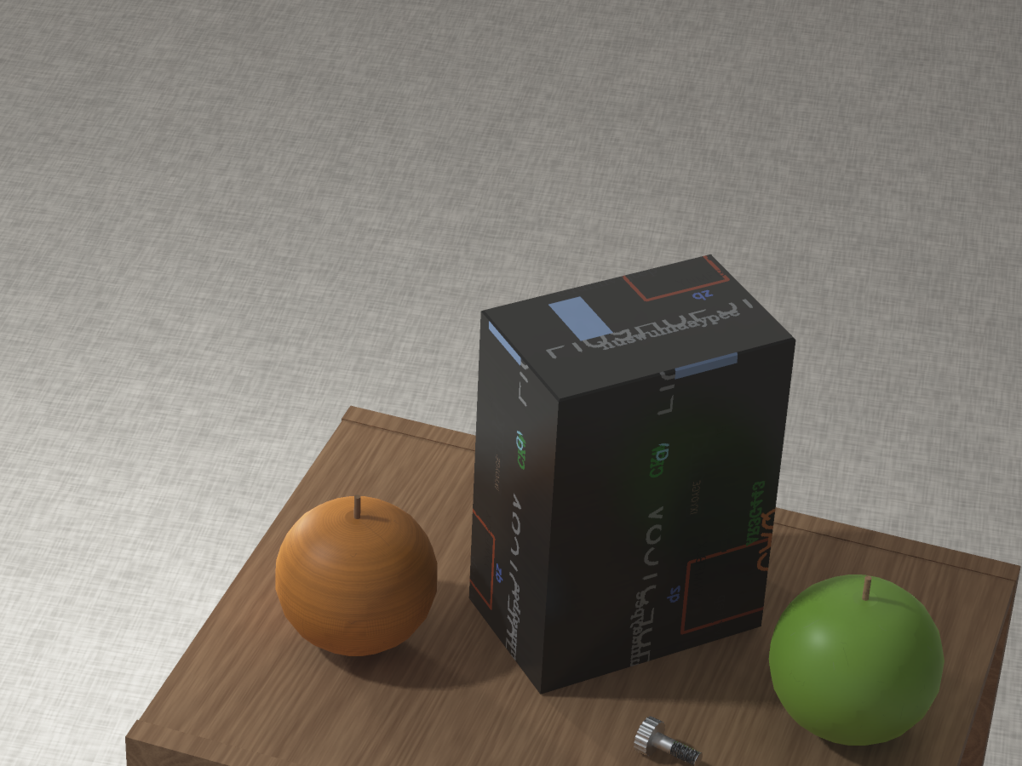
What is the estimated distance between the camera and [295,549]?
1.089m

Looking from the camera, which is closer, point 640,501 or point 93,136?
point 640,501

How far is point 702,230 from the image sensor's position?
7.663ft

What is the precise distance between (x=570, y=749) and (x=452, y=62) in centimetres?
153.9

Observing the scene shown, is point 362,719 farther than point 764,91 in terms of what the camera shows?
No

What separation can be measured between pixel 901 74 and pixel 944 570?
145.0 centimetres

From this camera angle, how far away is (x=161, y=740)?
1069 millimetres

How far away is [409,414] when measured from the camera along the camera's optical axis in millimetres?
2109

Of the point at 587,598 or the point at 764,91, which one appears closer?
the point at 587,598

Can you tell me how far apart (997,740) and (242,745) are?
2.898 ft

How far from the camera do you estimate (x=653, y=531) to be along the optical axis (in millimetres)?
1078

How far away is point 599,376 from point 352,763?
6.97 inches

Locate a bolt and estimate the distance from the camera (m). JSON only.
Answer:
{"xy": [657, 740], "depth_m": 1.068}

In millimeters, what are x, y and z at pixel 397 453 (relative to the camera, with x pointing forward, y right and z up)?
(1224, -50, -31)

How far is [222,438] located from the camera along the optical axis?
81.66 inches

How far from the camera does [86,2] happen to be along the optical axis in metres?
2.615

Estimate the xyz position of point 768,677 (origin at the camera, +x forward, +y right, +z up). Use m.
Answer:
(1.114, 0.102, -0.117)

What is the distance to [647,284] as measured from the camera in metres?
1.081
